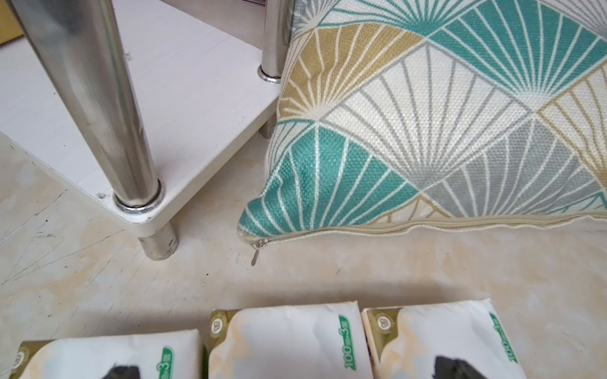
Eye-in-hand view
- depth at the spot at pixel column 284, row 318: 0.178 metres
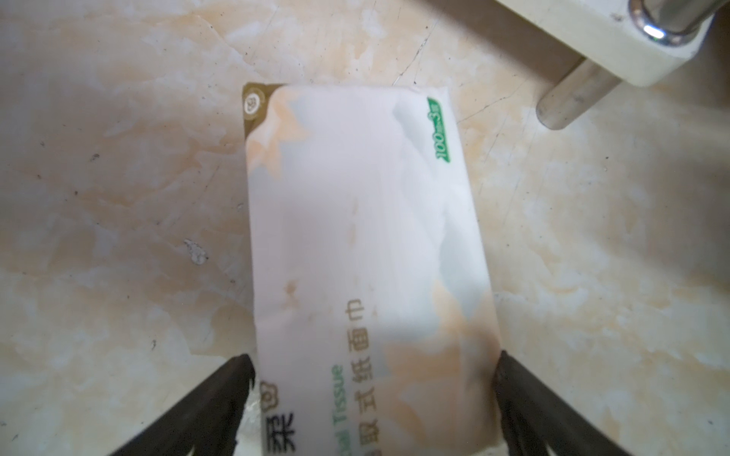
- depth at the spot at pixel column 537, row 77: 0.179 metres
